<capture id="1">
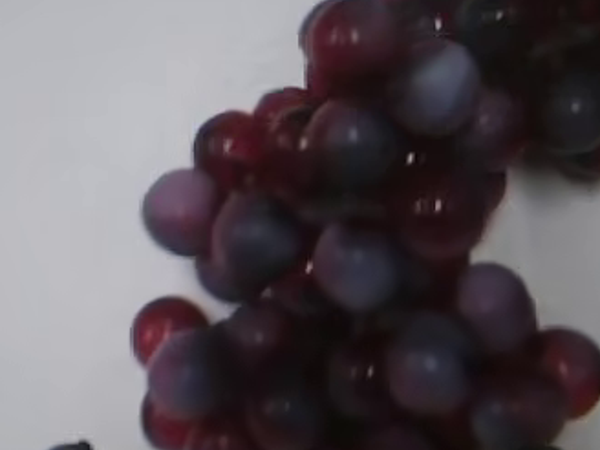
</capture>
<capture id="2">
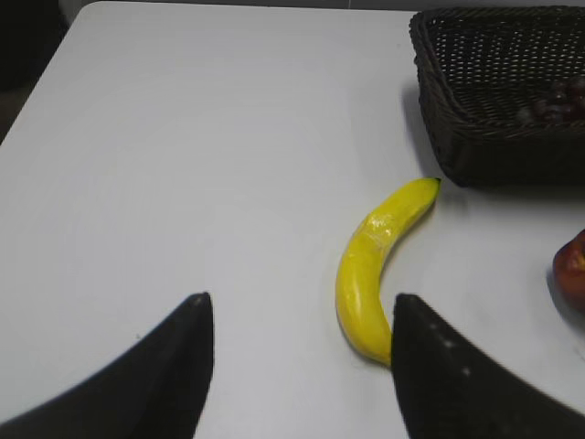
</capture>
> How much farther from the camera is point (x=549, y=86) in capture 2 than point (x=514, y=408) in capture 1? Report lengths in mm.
376
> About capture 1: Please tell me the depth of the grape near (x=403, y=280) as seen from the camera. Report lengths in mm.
173
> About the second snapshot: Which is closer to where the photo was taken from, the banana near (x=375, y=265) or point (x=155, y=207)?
banana near (x=375, y=265)
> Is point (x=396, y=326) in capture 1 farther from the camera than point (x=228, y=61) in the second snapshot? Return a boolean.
false
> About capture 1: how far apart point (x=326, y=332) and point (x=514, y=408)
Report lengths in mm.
41
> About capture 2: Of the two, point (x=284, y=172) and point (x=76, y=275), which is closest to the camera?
point (x=76, y=275)
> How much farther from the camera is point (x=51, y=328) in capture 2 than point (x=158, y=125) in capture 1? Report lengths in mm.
113
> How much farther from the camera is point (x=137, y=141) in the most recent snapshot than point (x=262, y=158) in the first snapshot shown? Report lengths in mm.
301
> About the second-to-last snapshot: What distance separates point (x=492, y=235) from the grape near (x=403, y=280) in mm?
65
